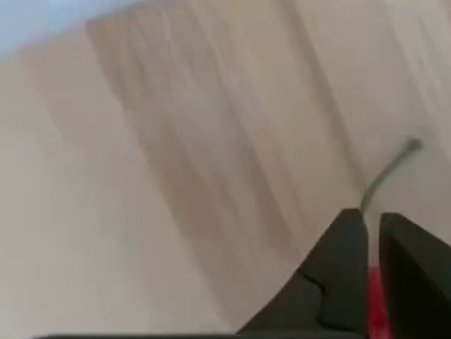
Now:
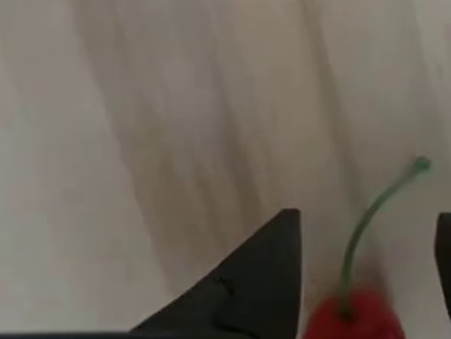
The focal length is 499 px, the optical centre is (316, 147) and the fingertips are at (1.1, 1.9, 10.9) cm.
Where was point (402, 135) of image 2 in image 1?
[395, 128]
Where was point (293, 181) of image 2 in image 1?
[304, 178]
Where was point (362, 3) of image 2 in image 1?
[344, 17]
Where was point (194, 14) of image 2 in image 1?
[198, 42]
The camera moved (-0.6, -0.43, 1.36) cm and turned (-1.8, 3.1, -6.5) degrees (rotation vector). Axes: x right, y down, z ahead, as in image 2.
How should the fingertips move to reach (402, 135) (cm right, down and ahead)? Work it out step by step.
Match in image 1: (395, 128)
Lens distortion: small
Without the rotation = (395, 128) rotated by (1.8, -3.1, 6.5) degrees = (370, 120)
Parallax in x = 370 − 402 = -32 px
Pixels from centre = 370 − 316 = 54 px
Depth = (focal length × move right − pixels from centre × move ahead) ÷ parallax = (499 × (-0.6) − 54 × 1.36) ÷ (-32) = (-299.4 − 73.44) ÷ (-32) = -372.84 ÷ (-32) = 11.7 cm
Right of the camera = (x − centre x) × depth ÷ focal length = (402 − 316) × 11.7 ÷ 499 = 2.0 cm
Down from the camera = (y − centre y) × depth ÷ focal length = (135 − 147) × 11.7 ÷ 499 = -0.3 cm
Offset = (right, down, depth) − fingertips = (2.0, -0.3, 11.7) − (1.1, 1.9, 10.9) = (0.9, -2.2, 0.8) cm
Between the fingers? maybe
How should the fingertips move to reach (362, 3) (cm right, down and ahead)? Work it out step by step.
Match in image 1: (344, 17)
Lens distortion: small
Without the rotation = (344, 17) rotated by (1.8, -3.1, 6.5) degrees = (333, 3)
Parallax in x = 333 − 362 = -29 px
Pixels from centre = 333 − 316 = 17 px
Depth = (focal length × move right − pixels from centre × move ahead) ÷ parallax = (499 × (-0.6) − 17 × 1.36) ÷ (-29) = (-299.4 − 23.12) ÷ (-29) = -322.52 ÷ (-29) = 11.1 cm
Right of the camera = (x − centre x) × depth ÷ focal length = (362 − 316) × 11.1 ÷ 499 = 1.0 cm
Down from the camera = (y − centre y) × depth ÷ focal length = (3 − 147) × 11.1 ÷ 499 = -3.2 cm
Offset = (right, down, depth) − fingertips = (1.0, -3.2, 11.1) − (1.1, 1.9, 10.9) = (-0.1, -5.1, 0.2) cm
Between the fingers? no
